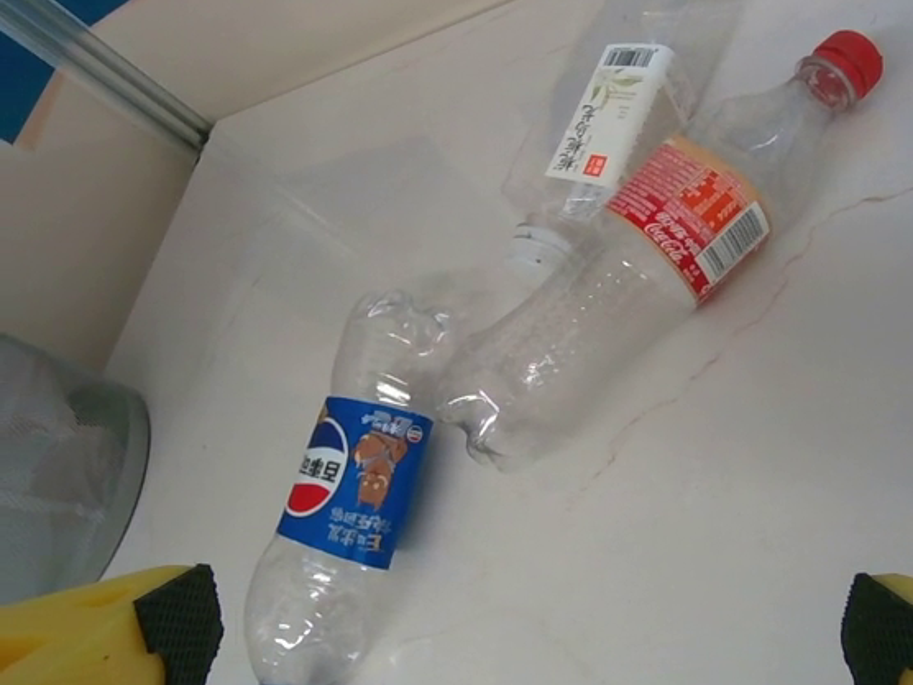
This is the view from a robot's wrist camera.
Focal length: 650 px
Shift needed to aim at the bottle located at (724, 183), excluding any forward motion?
3.1in to the right, 0.9in up
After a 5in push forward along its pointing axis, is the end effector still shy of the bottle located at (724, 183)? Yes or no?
yes
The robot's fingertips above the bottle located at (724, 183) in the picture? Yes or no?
no
